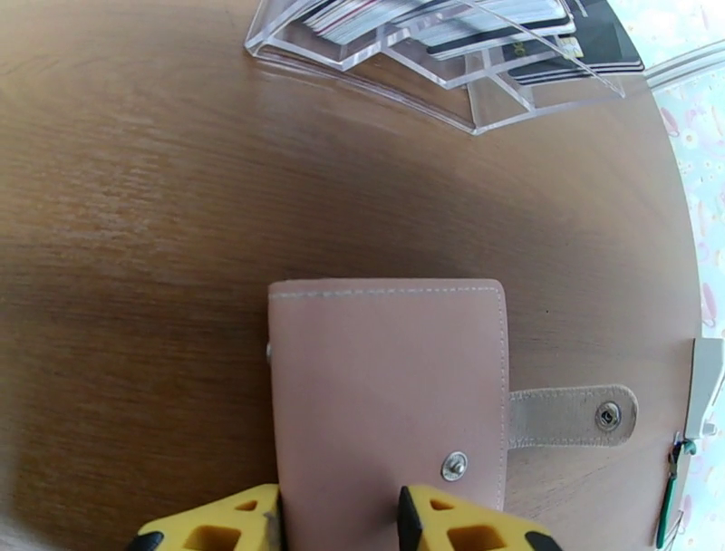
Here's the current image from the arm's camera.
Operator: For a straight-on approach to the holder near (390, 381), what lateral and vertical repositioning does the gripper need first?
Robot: right by 0.6 cm, up by 2.7 cm
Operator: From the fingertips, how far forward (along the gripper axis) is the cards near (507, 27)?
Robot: about 5.6 cm
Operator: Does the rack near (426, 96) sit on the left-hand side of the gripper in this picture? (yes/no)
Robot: no
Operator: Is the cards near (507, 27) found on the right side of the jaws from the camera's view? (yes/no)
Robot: yes
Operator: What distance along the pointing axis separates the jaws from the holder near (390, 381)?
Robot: about 1.2 cm
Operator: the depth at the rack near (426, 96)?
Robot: about 13.1 cm
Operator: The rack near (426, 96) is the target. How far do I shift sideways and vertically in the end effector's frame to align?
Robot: right by 2.5 cm, up by 9.5 cm
